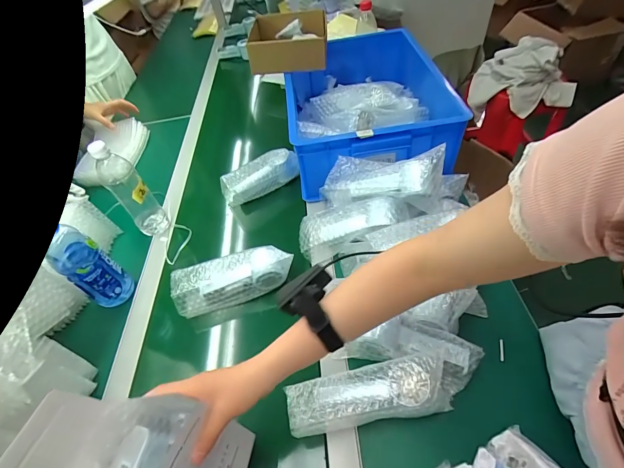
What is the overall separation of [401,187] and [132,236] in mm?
603

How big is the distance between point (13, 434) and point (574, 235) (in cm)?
57.8

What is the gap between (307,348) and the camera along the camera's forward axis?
1.187ft

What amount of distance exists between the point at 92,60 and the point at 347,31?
0.87 meters

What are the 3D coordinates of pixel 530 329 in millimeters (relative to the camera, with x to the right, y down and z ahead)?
(328, 143, 493)

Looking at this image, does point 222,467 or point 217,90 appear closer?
point 222,467

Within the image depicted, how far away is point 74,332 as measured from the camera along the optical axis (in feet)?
2.03

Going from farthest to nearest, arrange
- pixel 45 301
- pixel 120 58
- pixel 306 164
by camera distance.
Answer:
1. pixel 120 58
2. pixel 306 164
3. pixel 45 301

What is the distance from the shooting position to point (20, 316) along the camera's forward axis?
404 mm

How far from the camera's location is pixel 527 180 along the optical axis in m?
0.22

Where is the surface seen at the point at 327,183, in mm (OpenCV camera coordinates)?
(30, -97, 627)

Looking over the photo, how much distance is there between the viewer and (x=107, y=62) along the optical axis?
1138 mm

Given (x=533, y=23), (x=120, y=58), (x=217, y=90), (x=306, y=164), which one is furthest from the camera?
(x=533, y=23)

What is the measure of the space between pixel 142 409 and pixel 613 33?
2.62 m

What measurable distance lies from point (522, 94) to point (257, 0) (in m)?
1.42

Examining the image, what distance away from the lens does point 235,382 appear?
347mm

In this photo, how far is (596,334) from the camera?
1.246 ft

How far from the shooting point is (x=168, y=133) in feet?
3.75

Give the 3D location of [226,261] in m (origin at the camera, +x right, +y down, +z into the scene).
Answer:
(-0.151, 0.049, 0.581)

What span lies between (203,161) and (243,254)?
1.15m

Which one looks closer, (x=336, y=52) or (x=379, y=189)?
(x=379, y=189)

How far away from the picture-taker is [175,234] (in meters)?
0.75

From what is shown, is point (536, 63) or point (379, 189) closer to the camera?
point (379, 189)
